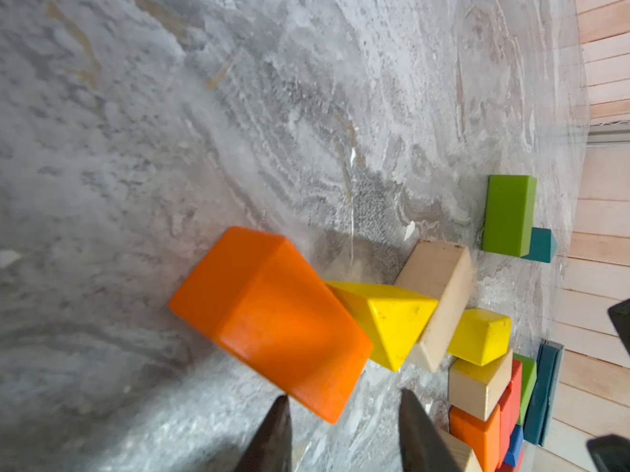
[request] The tan brick at pixel (452, 309) to the orange block at pixel (268, 312), how far, in cm?
[reply] 11.4 centimetres.
[request] Camera-to-tan brick at pixel (452, 309) range, in cm?
[reply] 15.8 centimetres.
[request] I'm wondering how far the surface at (533, 27) is from the yellow wedge at pixel (386, 326). Use cm.
[reply] 32.9 centimetres.
[request] How much further from the camera does the yellow wedge at pixel (386, 326) appear to be than the orange block at pixel (268, 312), in cm?
[reply] 3.9 centimetres.
